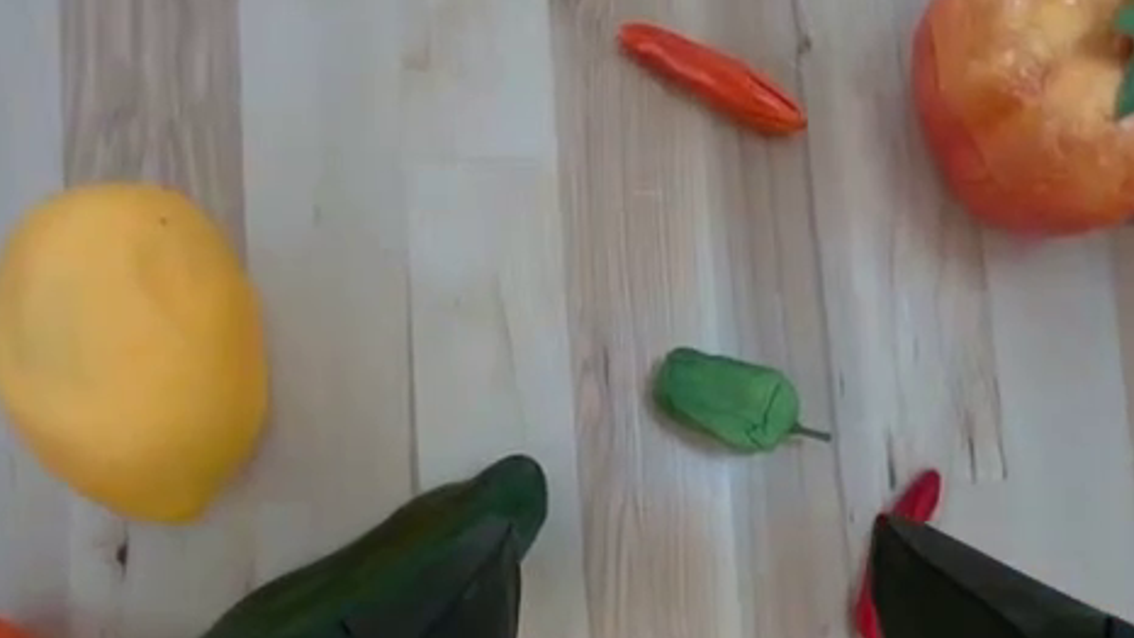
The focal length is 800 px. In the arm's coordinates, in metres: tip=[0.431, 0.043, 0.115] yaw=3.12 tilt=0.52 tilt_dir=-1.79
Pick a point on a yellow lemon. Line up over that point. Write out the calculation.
Yellow lemon: pixel (125, 342)
Spot straight below the gripper: (612, 545)
Error right in the picture ≈ -0.107 m
Error up in the picture ≈ 0.041 m
Picture right, in the arm's axes = (cos(yaw), sin(yaw)) = (cos(3.12), sin(3.12)) = (-1.000, 0.022)
Picture up, in the arm's axes = (-sin(yaw), cos(yaw)) = (-0.022, -1.000)
Move = error right × picture right + error up × picture up = -0.107 × (-1.000, 0.022) + 0.041 × (-0.022, -1.000) = (0.106, -0.043) m
New position = tip + move = (0.431, 0.043) + (0.106, -0.043) = (0.537, 0.000) m
Distance to move = √(0.106² + (-0.043)²) = 0.114 m
Lined up before the move (within 0.02 m)? 0.114 ≥ 0.02, so no
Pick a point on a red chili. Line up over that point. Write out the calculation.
Red chili: pixel (711, 79)
Spot straight below the gripper: (612, 545)
Error right in the picture ≈ 0.025 m
Error up in the picture ≈ 0.134 m
Picture right, in the arm's axes = (cos(yaw), sin(yaw)) = (cos(3.12), sin(3.12)) = (-1.000, 0.022)
Picture up, in the arm's axes = (-sin(yaw), cos(yaw)) = (-0.022, -1.000)
Move = error right × picture right + error up × picture up = 0.025 × (-1.000, 0.022) + 0.134 × (-0.022, -1.000) = (-0.028, -0.133) m
New position = tip + move = (0.431, 0.043) + (-0.028, -0.133) = (0.403, -0.090) m
Distance to move = √((-0.028)² + (-0.133)²) = 0.136 m
Lined up before the move (within 0.02 m)? 0.136 ≥ 0.02, so no
